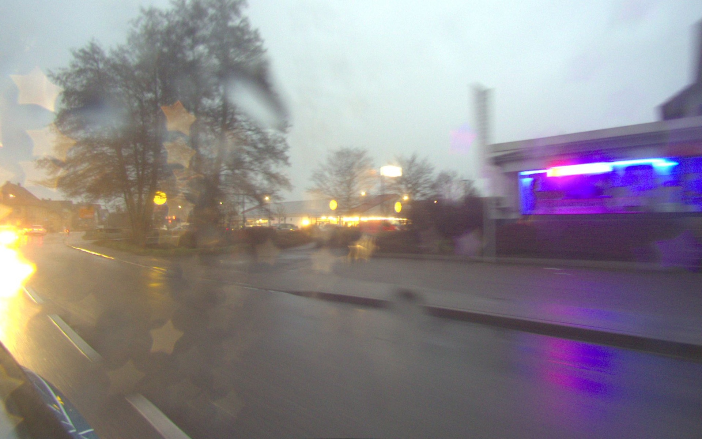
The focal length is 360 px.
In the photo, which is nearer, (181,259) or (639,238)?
(639,238)

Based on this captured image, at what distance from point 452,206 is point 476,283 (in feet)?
20.4

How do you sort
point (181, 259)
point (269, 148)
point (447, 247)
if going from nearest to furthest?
point (447, 247) → point (181, 259) → point (269, 148)

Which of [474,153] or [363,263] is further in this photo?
[363,263]

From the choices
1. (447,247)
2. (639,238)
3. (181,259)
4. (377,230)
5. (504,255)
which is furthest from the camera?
(377,230)

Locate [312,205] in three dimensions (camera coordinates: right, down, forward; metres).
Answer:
(-2.79, -1.04, 30.30)

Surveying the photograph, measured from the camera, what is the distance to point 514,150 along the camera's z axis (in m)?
14.8

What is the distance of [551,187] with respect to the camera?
1654cm

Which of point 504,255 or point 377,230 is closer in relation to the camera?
point 504,255

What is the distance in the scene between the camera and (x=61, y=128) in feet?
92.9

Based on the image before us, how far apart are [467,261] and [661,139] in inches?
263

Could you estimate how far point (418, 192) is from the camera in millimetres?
33988

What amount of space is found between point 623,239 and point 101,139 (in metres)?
34.0

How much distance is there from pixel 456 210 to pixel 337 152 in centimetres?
1659

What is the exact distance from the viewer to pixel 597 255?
35.4 ft

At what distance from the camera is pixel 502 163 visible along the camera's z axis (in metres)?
13.8

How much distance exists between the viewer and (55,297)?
781 cm

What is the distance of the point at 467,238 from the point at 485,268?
1.95m

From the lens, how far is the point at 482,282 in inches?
366

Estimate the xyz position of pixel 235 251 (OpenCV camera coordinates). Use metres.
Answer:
(-5.93, 1.77, 19.66)

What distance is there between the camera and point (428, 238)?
15202mm

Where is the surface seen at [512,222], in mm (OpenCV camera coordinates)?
(6775, 182, 14855)

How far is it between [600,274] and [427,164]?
2466 centimetres
